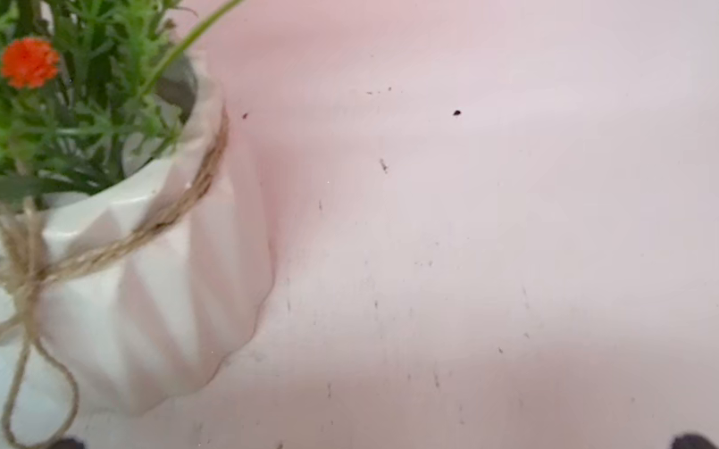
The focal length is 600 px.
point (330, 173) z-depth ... 26 cm
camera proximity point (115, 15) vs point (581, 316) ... point (115, 15)
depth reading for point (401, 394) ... 20 cm
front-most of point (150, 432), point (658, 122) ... point (150, 432)
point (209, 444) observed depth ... 19 cm
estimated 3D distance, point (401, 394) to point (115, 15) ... 13 cm
